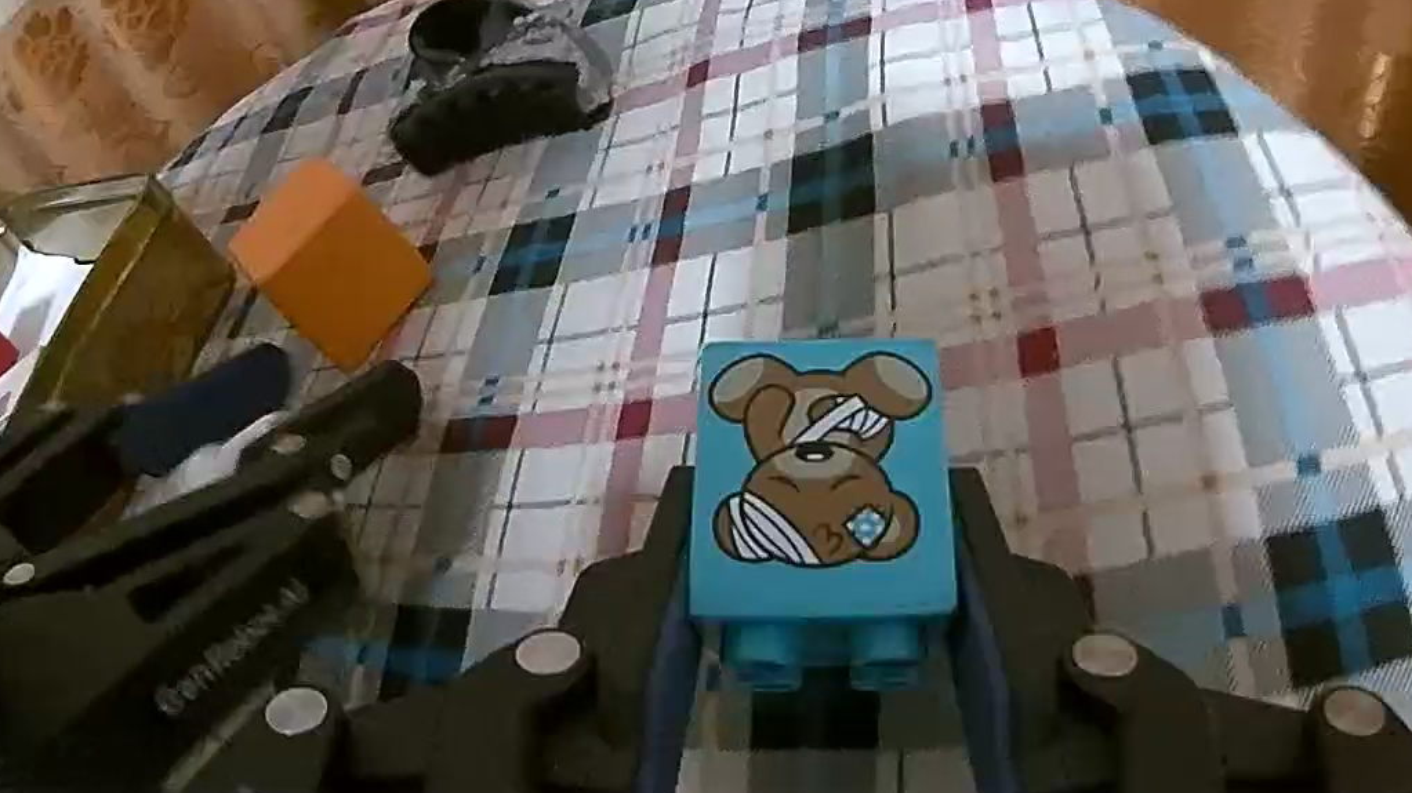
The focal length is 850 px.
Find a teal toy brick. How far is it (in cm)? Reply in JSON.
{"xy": [819, 559], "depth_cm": 9.6}
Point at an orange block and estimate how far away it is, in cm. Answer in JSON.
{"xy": [336, 265], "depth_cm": 19.3}
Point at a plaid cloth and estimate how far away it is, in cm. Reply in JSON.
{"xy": [1218, 390], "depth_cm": 12.9}
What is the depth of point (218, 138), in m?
0.322
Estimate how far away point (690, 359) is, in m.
0.174
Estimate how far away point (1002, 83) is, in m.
0.192
